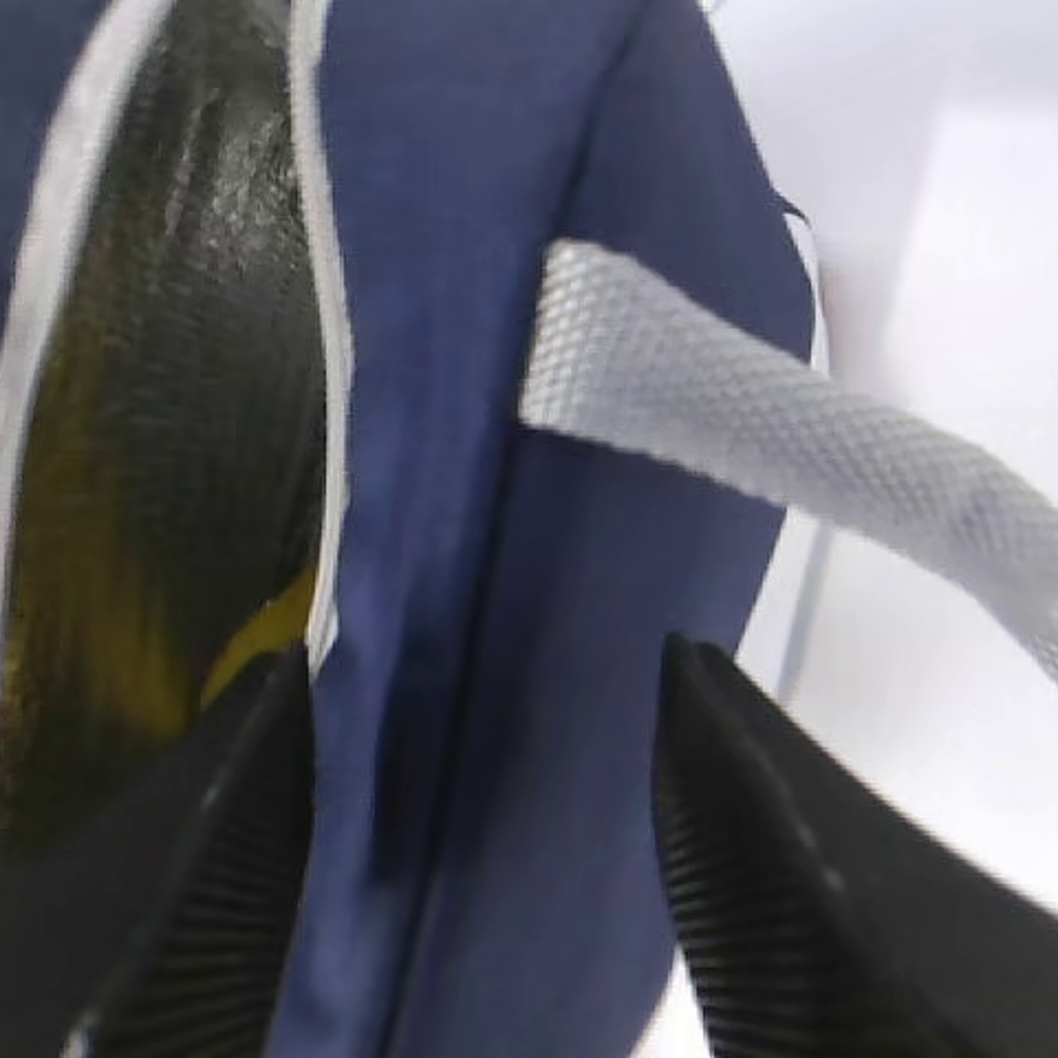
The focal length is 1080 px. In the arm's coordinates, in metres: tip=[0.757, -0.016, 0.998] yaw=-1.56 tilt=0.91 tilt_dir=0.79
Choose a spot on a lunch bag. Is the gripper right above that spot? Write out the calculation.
Lunch bag: pixel (486, 309)
Where the gripper would land: (983, 689)
Offset right in the image ~ 0.012 m (measured parallel to the ground, though from here the point appears left of the landing spot)
Offset up in the image ~ 0.041 m
Image right, in the arm's axes = (cos(yaw), sin(yaw)) = (cos(-1.56), sin(-1.56)) = (0.011, -1.000)
Image up, in the arm's axes = (-sin(yaw), cos(yaw)) = (1.000, 0.011)
Move = offset right * image right + offset up * image up = 0.012 * (0.011, -1.000) + 0.041 * (1.000, 0.011) = (0.041, -0.012) m
Target = tip + move = (0.757, -0.016) + (0.041, -0.012) = (0.798, -0.028) m
Length of the move = sqrt(0.041**2 + (-0.012)**2) = 0.043 m
Lined up (within 0.02 m)? 0.043 >= 0.02, so no
